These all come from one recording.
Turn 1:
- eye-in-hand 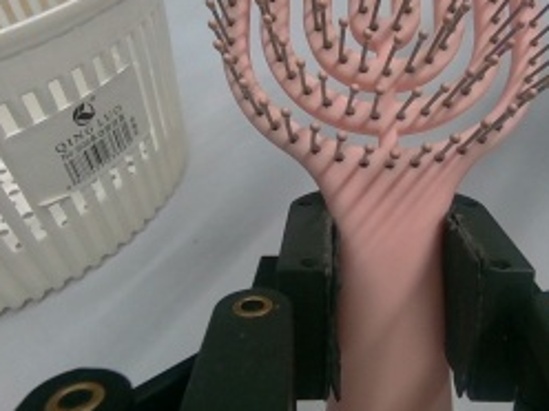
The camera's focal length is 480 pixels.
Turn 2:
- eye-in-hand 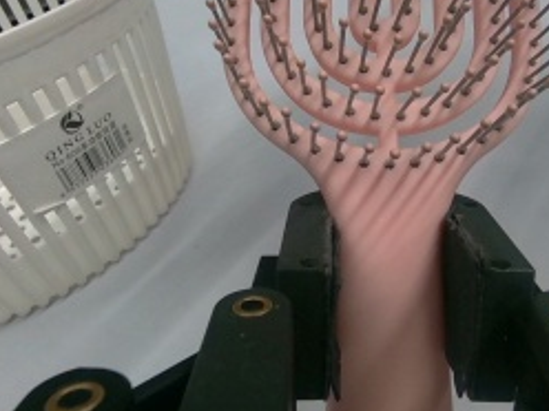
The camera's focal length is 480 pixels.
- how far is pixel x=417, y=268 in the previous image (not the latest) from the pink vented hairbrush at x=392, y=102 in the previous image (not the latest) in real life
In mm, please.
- About 30 mm.
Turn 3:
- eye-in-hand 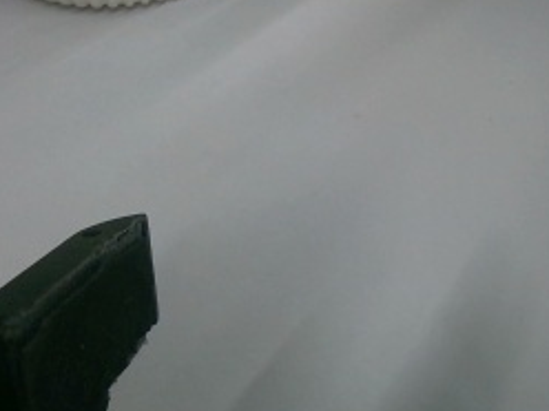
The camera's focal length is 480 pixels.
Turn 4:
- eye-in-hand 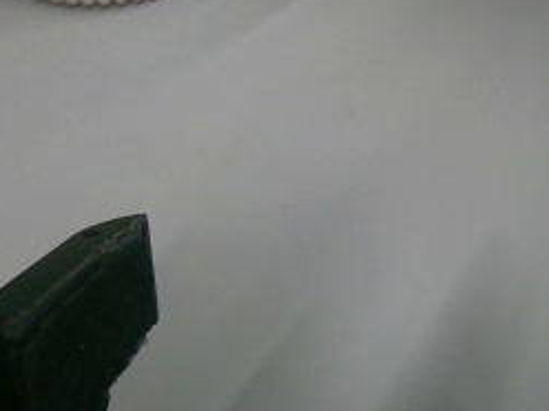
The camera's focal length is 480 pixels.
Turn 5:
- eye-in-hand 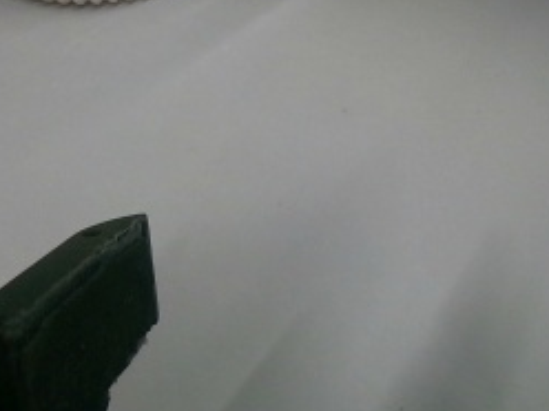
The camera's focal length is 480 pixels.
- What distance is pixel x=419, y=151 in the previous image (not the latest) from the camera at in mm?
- About 177 mm.
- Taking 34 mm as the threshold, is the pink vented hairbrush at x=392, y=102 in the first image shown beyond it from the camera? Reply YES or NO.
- YES.
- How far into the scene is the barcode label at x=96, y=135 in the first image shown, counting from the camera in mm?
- About 170 mm.
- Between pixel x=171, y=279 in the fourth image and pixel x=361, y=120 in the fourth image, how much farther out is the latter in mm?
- About 37 mm.
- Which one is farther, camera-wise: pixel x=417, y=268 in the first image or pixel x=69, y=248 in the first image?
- Pixel x=69, y=248 in the first image.
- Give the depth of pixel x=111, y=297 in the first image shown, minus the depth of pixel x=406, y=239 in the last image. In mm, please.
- 44 mm.
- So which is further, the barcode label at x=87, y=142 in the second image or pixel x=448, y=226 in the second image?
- The barcode label at x=87, y=142 in the second image.
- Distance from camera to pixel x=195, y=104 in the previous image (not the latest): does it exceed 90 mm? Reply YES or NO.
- YES.
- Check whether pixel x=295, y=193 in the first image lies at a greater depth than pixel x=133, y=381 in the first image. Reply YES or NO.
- YES.
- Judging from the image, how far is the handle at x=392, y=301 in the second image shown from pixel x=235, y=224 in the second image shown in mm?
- About 143 mm.
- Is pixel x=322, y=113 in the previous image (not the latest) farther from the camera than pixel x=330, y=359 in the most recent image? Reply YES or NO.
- YES.
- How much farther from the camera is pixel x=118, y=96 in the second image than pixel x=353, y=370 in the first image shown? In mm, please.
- 94 mm.
